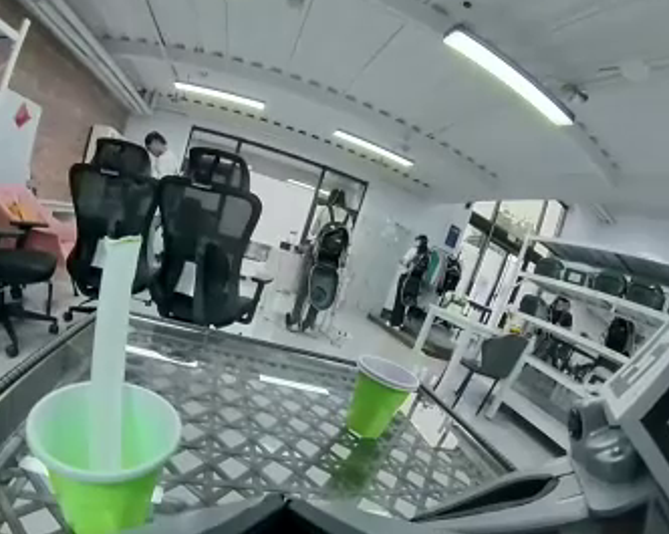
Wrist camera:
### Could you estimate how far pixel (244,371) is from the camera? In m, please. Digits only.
0.403

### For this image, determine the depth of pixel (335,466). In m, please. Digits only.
0.262

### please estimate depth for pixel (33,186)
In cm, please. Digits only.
246.5

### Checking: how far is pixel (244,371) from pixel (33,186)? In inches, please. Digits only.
154.7

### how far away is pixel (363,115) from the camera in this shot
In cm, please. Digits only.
400.8

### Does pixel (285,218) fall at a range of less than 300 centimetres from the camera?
No.

